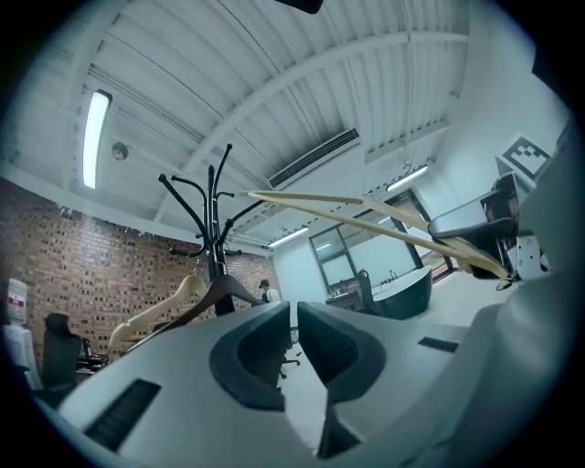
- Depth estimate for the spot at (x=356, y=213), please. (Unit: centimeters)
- That's 828.3 cm.
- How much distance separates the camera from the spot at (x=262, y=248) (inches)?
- Somewhere near 366.9 in.
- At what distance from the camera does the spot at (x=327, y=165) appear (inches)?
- It's roughly 151.7 in from the lens.
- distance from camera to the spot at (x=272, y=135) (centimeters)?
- The camera is 311.9 cm from the spot at (x=272, y=135).
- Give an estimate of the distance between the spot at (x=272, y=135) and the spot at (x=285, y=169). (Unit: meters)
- roughly 1.039 m
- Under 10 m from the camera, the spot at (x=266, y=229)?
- yes
